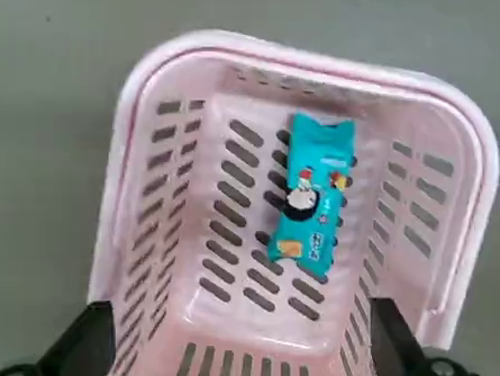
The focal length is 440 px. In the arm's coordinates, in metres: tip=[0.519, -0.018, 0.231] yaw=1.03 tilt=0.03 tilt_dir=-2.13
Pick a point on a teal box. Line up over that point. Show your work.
Teal box: at (311, 194)
Going straight down, the gripper lands at: (269, 182)
Gap right in the image ≈ 0.034 m
Gap up in the image ≈ -0.003 m
Image right, in the arm's axes = (cos(yaw), sin(yaw)) = (cos(1.03), sin(1.03)) = (0.515, 0.857)
Image up, in the arm's axes = (-sin(yaw), cos(yaw)) = (-0.857, 0.515)
Move = gap right · image right + gap up · image up = 0.034 · (0.515, 0.857) + (-0.003) · (-0.857, 0.515) = (0.020, 0.028) m
Goal = tip + move = (0.519, -0.018) + (0.020, 0.028) = (0.539, 0.010) m
Length of the move = √(0.020² + 0.028²) = 0.034 m
Lined up before moving (within 0.02 m)? 0.034 ≥ 0.02, so no
